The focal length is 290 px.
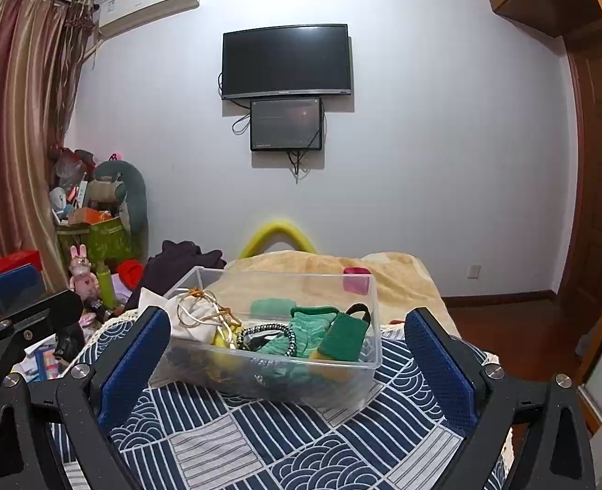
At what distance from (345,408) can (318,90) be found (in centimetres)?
149.2

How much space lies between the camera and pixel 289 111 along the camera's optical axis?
141.2 centimetres

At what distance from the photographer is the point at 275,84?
1378 mm

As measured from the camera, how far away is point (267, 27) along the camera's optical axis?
4.178 ft

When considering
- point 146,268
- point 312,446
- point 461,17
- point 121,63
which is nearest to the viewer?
point 312,446

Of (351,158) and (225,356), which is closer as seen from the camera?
(225,356)

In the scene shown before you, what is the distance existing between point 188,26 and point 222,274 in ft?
5.98

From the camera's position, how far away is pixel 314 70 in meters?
1.34

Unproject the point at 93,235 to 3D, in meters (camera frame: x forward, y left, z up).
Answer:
(1.291, 1.153, 0.044)

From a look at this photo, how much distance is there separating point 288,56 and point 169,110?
0.81 meters

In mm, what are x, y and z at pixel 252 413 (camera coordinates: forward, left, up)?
(246, 46, -168)

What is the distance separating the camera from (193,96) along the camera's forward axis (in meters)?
1.49

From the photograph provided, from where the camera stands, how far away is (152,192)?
168.6 cm

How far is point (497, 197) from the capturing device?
1478 millimetres

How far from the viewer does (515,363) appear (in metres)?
1.14

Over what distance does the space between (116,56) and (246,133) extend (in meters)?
1.25

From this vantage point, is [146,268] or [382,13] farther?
[382,13]

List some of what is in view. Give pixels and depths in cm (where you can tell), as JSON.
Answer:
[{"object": "green-and-yellow sponge", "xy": [342, 340], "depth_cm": 24.9}, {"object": "white drawstring pouch", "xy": [192, 319], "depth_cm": 26.1}, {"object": "beaded band", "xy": [268, 335]}, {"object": "blue-and-white patterned bedspread", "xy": [285, 444], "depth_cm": 21.8}, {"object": "clear plastic bin", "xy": [340, 381]}, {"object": "beige blanket", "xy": [391, 277], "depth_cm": 82.9}]
